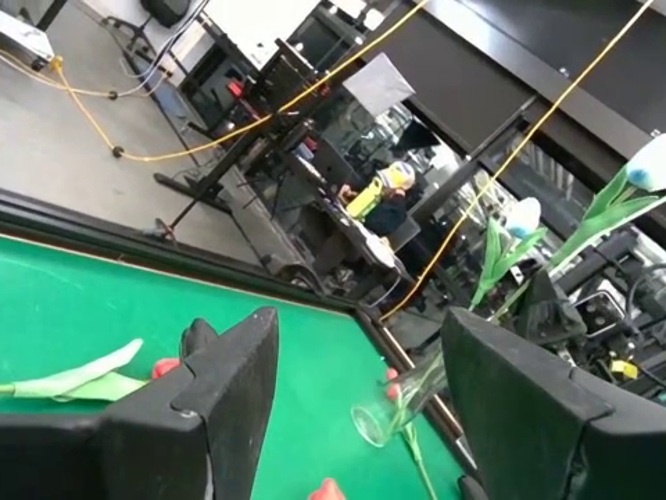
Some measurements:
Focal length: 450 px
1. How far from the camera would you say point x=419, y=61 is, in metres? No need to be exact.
3.65 metres
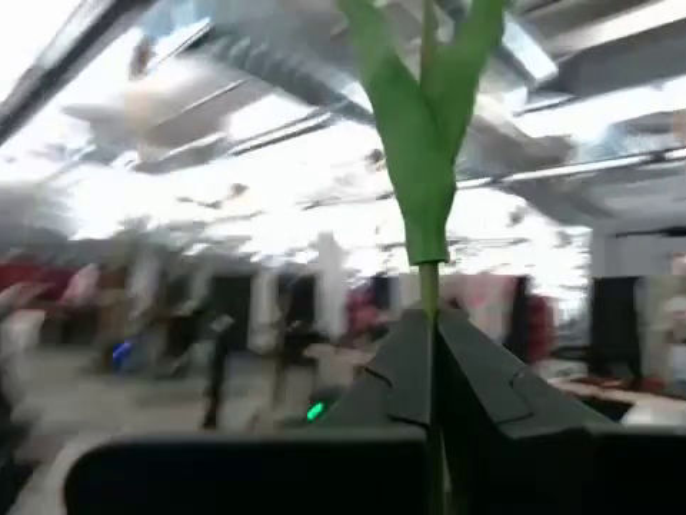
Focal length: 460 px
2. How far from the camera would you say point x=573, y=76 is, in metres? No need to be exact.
2.75 metres
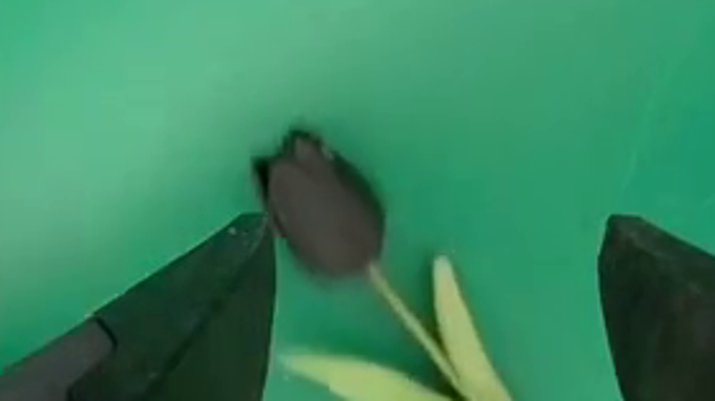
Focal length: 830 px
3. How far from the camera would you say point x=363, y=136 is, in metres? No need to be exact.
0.28 metres
